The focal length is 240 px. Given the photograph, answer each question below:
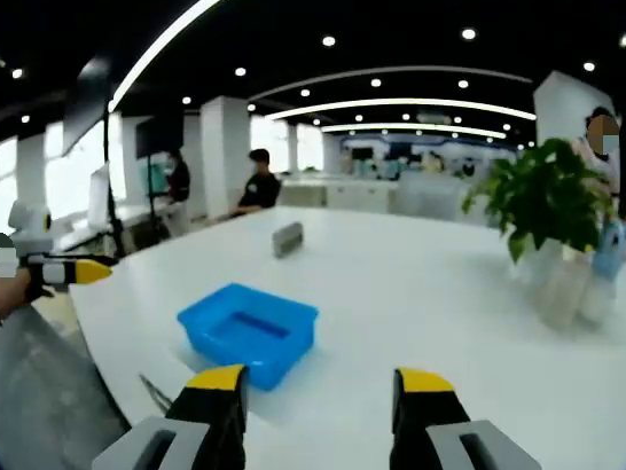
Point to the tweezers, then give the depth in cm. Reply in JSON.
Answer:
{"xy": [157, 393], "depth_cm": 20.2}

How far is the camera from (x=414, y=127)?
469.1cm

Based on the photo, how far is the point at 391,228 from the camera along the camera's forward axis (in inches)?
34.42

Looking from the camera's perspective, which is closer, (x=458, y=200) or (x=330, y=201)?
(x=458, y=200)

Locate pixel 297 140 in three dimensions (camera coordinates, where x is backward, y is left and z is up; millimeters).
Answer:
(-5639, 386, 2326)

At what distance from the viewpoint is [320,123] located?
540.1cm

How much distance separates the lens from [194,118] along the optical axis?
163.87 inches

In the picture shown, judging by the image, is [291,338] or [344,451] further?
[291,338]

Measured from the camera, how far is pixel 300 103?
4.911 meters

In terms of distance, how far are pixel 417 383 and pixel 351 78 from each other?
4.652 metres

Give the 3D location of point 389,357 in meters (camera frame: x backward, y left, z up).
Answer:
(-0.274, -0.099, -0.157)

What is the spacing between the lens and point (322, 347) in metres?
0.304

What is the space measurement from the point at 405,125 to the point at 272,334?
5548 mm

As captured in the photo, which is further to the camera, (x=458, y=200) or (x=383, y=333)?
(x=458, y=200)

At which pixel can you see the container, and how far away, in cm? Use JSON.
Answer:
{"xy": [250, 330], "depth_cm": 33.2}

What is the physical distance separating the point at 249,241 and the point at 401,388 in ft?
2.489

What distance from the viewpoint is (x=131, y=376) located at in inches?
8.52

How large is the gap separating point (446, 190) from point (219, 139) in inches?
135.91

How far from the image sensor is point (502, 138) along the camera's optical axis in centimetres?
383.5
